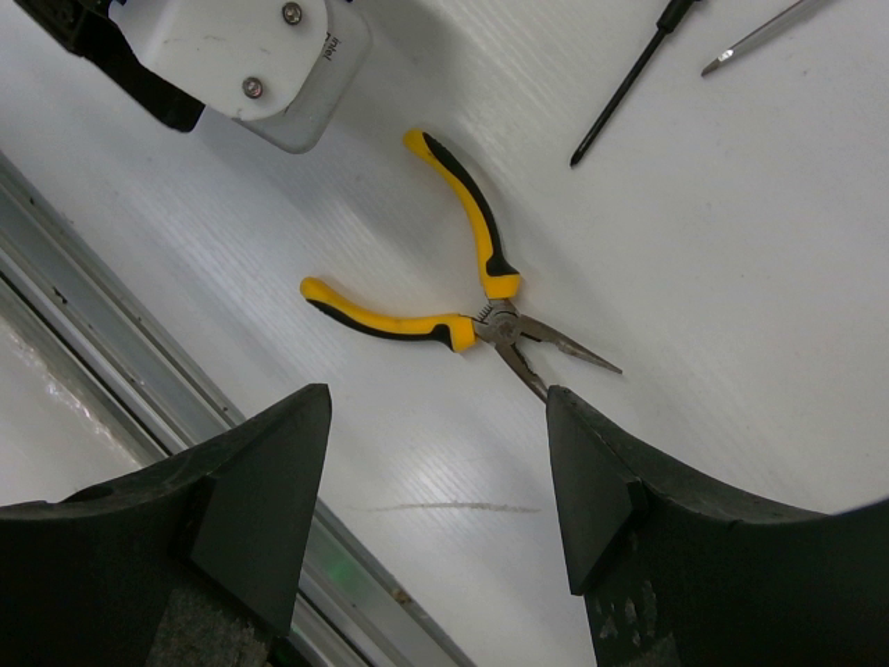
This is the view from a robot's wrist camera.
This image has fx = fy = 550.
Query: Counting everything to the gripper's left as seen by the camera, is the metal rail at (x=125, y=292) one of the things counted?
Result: yes
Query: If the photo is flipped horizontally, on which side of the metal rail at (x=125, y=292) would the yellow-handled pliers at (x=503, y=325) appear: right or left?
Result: left
